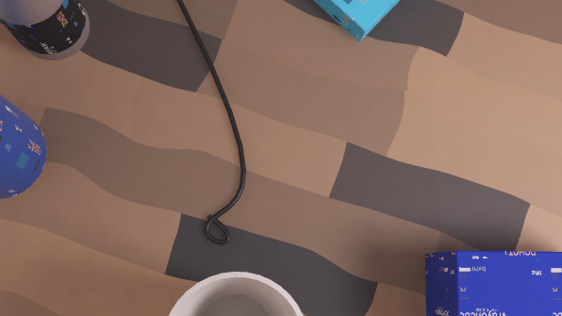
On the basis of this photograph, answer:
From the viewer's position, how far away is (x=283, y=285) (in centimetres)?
49.7

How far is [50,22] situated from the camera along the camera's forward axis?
1.477 feet

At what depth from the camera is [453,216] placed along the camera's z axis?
0.514 meters

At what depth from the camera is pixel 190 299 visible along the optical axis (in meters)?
0.394

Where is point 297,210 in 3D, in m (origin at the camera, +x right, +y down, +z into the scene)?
(0.012, 0.039, 0.507)

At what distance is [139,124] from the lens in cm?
50.9

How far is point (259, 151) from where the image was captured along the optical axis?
512mm

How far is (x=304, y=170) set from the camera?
51.2 centimetres

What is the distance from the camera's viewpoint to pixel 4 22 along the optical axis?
44.4 cm

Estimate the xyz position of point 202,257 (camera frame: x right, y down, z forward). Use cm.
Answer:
(-5.7, 7.2, 49.6)

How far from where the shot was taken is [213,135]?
51.2 centimetres
